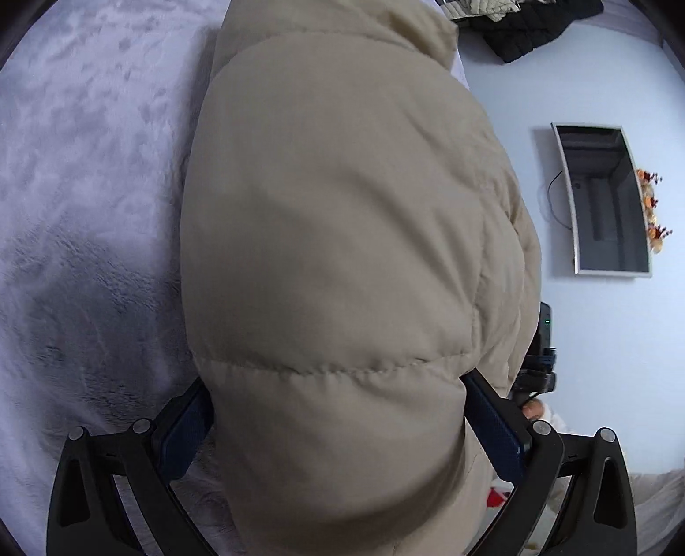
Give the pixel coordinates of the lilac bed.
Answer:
[74,187]

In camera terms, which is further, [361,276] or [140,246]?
[140,246]

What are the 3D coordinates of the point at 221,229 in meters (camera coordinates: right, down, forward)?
(-0.033, -0.013, 0.069)

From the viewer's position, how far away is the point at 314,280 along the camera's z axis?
0.207ft

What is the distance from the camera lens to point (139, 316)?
83 mm

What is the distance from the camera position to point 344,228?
64 millimetres

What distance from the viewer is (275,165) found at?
0.214 feet

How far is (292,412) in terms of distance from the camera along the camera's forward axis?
64 mm

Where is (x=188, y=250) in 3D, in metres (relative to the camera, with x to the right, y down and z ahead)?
(-0.048, -0.009, 0.076)

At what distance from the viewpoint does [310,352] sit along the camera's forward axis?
63 mm

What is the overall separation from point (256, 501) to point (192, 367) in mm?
61

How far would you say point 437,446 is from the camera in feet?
0.247

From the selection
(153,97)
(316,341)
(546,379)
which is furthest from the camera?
(546,379)

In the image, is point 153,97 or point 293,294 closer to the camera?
point 293,294

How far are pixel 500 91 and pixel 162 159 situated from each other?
176.5cm

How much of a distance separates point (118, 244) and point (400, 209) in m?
0.101

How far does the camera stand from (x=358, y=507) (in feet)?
0.206

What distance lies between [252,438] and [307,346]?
0.039 meters
